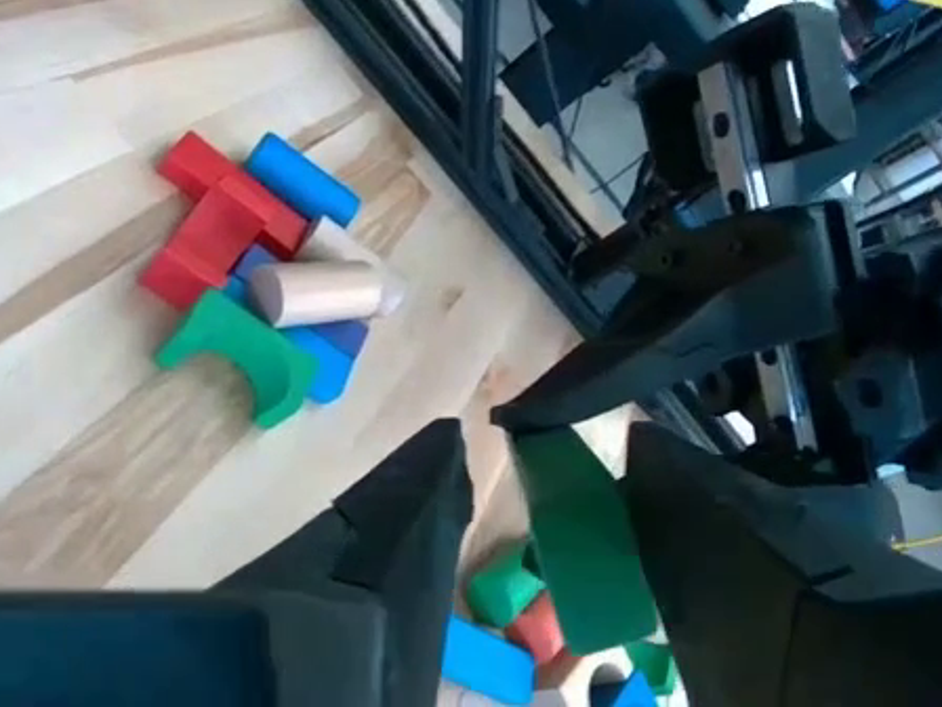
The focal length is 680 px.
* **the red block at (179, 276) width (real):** 25 mm
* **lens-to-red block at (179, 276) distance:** 295 mm
